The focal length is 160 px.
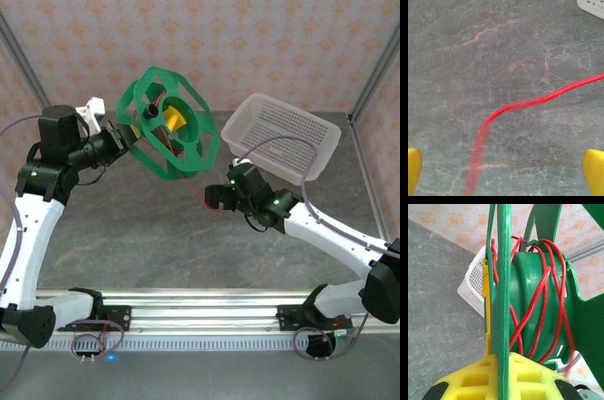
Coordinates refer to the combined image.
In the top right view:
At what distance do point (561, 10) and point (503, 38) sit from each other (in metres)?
0.121

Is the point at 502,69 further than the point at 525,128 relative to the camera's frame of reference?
Yes

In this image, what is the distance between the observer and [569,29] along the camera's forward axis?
0.288 m

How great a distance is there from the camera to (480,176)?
255mm

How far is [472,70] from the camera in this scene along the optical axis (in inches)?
12.49

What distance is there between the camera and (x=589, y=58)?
264 millimetres

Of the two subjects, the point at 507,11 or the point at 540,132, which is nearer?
the point at 540,132

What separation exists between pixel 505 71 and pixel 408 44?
272 millimetres

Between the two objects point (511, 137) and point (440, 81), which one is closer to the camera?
point (511, 137)

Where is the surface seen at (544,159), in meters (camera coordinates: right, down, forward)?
(0.057, 0.092, 0.239)

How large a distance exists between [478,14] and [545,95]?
9.45 inches

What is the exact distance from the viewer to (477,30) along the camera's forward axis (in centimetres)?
34.4

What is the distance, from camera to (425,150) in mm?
293

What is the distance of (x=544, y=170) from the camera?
0.235 m

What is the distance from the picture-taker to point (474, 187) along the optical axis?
0.253 metres

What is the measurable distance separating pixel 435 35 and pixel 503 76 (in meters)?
0.212

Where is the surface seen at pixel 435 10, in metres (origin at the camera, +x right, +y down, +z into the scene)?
(-0.180, -0.224, 0.398)
